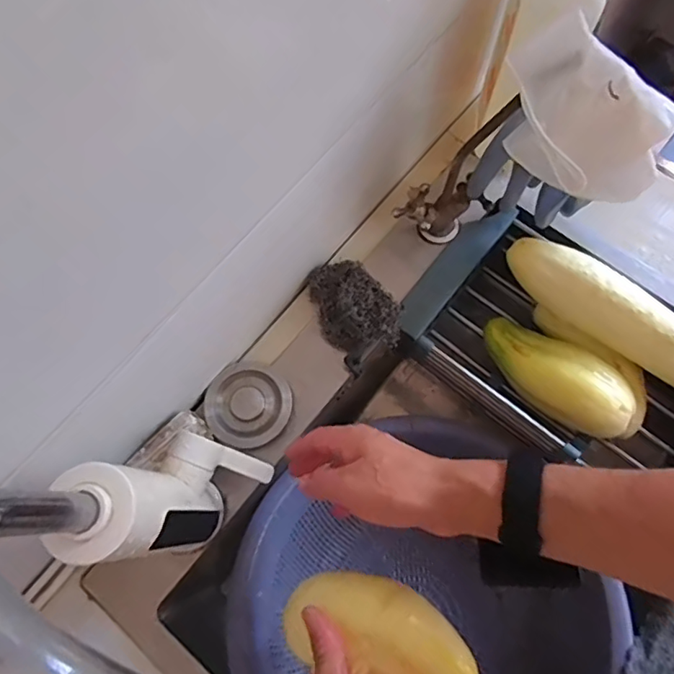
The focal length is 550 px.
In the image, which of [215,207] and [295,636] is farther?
[215,207]

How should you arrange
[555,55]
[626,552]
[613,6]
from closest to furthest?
[626,552]
[555,55]
[613,6]

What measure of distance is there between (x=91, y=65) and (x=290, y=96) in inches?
8.62

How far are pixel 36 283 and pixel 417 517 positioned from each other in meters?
0.504

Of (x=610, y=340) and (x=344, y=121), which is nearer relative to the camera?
(x=610, y=340)

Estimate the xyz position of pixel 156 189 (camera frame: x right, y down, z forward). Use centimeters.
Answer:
(-21.0, -17.2, 64.4)

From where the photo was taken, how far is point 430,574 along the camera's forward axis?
0.629 meters

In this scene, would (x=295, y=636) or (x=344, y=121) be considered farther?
(x=344, y=121)

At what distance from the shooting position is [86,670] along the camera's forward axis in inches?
6.32

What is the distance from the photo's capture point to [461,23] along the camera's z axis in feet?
1.701

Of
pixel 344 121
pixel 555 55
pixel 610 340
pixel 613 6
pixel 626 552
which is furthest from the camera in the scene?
pixel 613 6

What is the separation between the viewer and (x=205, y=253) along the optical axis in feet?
2.152

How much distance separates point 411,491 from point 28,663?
26.1 cm

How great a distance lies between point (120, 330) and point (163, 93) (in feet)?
0.905

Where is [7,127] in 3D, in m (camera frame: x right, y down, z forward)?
(-0.355, -0.226, 0.598)

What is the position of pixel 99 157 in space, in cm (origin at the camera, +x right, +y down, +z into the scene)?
(-26.9, -20.4, 62.8)

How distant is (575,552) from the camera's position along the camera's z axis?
1.155 ft

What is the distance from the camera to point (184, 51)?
0.608 m

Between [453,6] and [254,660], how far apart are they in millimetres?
630

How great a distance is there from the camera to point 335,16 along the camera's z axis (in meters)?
0.558

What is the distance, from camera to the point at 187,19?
594 mm

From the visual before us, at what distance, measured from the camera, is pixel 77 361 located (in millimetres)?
635

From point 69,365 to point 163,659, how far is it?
322mm
